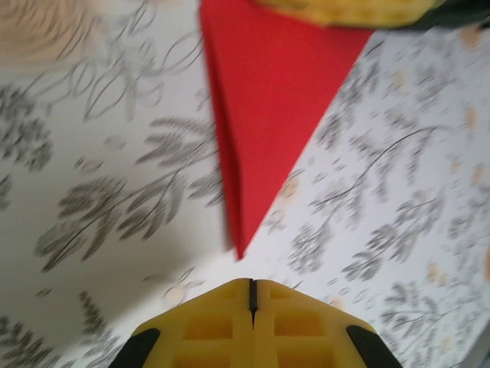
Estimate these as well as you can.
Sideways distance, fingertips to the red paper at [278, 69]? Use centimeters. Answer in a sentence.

With respect to the gripper tips, the lateral displacement of the red paper at [278, 69] is 1.1 centimetres to the right.

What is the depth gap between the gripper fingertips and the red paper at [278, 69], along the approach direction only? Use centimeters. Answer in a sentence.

The forward distance from the fingertips along the approach axis to the red paper at [278, 69] is 6.2 centimetres.

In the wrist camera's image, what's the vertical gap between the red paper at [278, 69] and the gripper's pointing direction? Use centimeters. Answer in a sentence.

In the end effector frame, the vertical misalignment between the approach axis and the red paper at [278, 69] is 6.1 centimetres up.

